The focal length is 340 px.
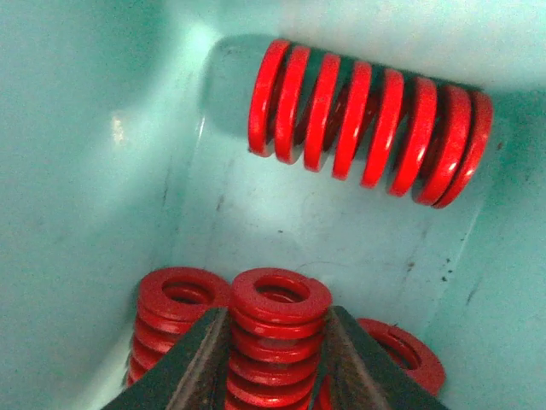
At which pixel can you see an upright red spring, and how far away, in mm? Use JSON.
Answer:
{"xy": [280, 312], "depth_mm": 82}

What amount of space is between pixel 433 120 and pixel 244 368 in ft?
0.247

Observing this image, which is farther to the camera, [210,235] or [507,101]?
[210,235]

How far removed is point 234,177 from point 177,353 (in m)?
0.058

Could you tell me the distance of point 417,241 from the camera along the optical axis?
0.343ft

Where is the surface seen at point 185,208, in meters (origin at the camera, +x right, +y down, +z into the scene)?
(-0.029, 0.000, 0.114)

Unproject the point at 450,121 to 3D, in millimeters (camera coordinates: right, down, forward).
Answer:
(43, -21, 80)

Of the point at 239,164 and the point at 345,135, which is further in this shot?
the point at 239,164

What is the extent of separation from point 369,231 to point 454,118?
4.1 centimetres

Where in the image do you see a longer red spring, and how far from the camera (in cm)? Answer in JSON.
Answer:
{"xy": [388, 124], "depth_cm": 7.4}

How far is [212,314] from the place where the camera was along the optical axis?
84 millimetres

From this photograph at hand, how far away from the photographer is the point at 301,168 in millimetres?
100

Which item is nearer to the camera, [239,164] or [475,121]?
[475,121]

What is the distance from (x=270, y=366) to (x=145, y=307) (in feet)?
0.124

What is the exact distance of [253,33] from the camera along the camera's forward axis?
0.094 metres

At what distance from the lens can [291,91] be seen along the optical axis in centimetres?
7.9

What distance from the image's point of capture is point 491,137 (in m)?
0.095

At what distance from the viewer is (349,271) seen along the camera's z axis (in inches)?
4.32

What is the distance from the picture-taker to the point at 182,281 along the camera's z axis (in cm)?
10.9
